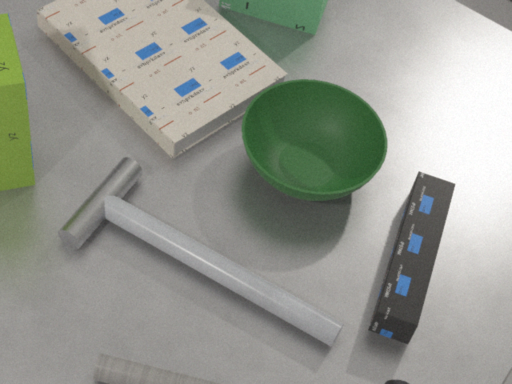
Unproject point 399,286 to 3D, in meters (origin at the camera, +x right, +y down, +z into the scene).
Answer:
(0.139, 0.092, 0.962)

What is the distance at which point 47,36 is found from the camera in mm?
1151

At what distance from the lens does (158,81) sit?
109.6 cm

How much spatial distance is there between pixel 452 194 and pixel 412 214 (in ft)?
0.177

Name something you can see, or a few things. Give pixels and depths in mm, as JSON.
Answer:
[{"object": "box", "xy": [412, 258], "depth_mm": 983}, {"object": "book", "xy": [163, 62], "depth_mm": 1113}]

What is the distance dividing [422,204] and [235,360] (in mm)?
255

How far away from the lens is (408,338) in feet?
3.149

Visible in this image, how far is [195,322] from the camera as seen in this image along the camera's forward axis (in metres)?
0.955

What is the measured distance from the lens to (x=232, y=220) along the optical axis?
3.381 feet

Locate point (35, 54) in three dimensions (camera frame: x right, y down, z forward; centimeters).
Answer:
(-25.1, -15.7, 113.2)

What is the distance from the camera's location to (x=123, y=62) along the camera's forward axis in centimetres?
110.6

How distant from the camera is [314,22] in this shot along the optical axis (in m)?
1.189

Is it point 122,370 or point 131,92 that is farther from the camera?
point 131,92

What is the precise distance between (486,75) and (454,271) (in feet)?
0.957

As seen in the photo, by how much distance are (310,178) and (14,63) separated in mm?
339

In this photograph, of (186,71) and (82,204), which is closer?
(82,204)

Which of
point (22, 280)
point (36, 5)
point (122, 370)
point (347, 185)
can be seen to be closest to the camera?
point (122, 370)

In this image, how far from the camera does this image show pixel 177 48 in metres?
1.128
